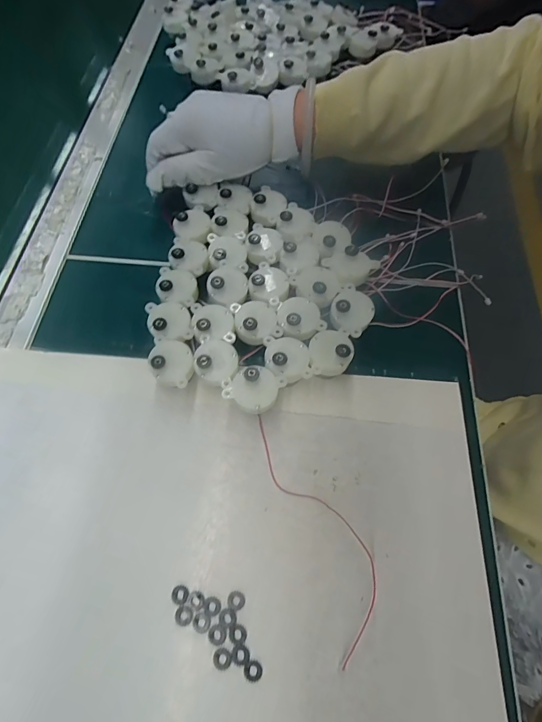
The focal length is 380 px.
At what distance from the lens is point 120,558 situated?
23.2 cm

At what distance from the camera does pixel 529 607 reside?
0.235 meters

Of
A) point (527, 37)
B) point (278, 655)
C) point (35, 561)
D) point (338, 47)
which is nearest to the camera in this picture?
point (278, 655)

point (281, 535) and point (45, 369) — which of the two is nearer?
point (281, 535)

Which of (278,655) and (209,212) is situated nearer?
(278,655)

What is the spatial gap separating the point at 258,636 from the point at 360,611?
0.205 feet

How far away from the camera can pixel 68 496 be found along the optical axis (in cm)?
25.0

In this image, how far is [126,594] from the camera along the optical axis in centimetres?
21.9

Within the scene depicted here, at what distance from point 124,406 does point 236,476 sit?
0.338 ft

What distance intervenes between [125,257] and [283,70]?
28.4cm

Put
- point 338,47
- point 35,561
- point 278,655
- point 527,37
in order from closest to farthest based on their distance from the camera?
point 278,655 < point 35,561 < point 527,37 < point 338,47

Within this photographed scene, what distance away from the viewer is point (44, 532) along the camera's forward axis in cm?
23.8

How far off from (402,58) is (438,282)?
172 millimetres

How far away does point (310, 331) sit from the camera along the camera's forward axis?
0.939ft

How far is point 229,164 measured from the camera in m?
0.336

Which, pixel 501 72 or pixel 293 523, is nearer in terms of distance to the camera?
pixel 293 523

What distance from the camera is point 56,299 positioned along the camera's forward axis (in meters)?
0.325

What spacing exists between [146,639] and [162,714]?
0.120 ft

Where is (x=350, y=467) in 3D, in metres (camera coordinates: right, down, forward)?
(0.055, 0.074, 0.259)

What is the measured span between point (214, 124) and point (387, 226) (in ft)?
0.578

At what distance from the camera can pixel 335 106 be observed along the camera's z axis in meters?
0.313

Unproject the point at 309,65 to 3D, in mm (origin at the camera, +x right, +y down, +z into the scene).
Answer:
(42, -326, 448)

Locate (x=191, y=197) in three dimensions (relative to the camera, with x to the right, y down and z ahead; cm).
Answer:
(-7.2, -14.6, 34.9)
